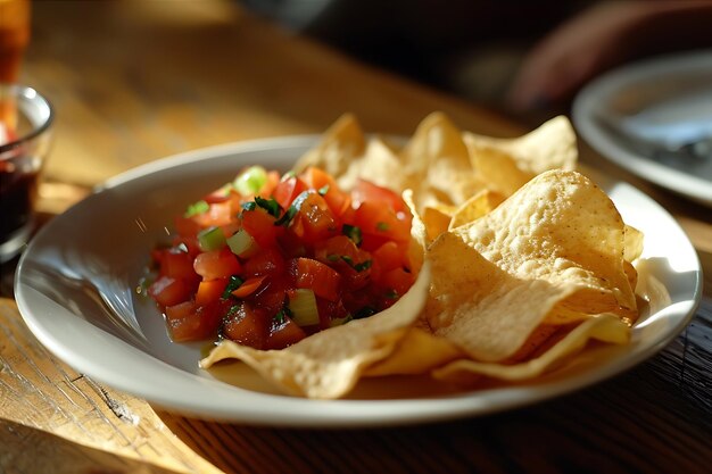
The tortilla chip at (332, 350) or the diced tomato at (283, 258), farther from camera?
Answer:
That's the diced tomato.
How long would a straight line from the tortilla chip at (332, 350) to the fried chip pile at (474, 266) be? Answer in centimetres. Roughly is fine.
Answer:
My estimate is 7 cm.
